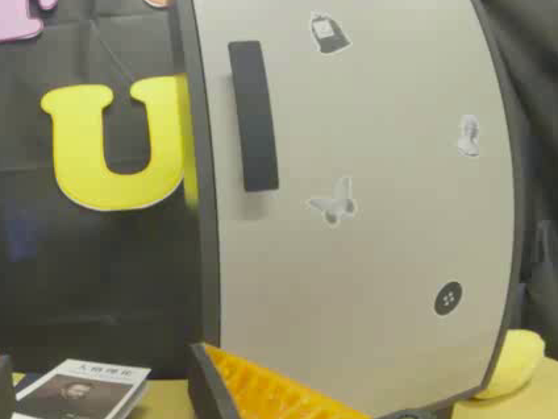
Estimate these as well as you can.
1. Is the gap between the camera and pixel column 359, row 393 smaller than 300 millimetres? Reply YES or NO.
NO
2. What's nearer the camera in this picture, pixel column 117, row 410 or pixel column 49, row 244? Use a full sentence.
Looking at pixel column 117, row 410 and pixel column 49, row 244, what sits nearer the lens is pixel column 117, row 410.
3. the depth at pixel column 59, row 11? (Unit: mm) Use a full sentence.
Pixel column 59, row 11 sits 860 millimetres from the camera.
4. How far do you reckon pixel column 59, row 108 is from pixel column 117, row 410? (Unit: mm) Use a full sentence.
The estimated distance from pixel column 117, row 410 to pixel column 59, row 108 is 749 millimetres.
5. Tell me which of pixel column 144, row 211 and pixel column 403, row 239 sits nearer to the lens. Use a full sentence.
Checking pixel column 144, row 211 against pixel column 403, row 239, the one with less depth is pixel column 403, row 239.
